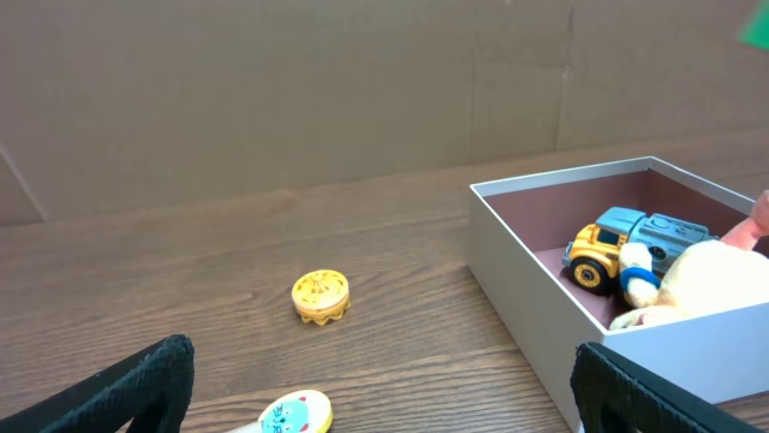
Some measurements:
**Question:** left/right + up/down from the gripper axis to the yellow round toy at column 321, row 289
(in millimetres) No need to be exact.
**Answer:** left by 57 mm, then down by 138 mm

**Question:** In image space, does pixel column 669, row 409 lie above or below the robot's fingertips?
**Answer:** below

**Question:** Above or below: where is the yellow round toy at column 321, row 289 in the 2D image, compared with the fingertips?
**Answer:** above

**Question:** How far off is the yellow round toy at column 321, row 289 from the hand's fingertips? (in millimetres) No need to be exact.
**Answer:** approx. 261 mm

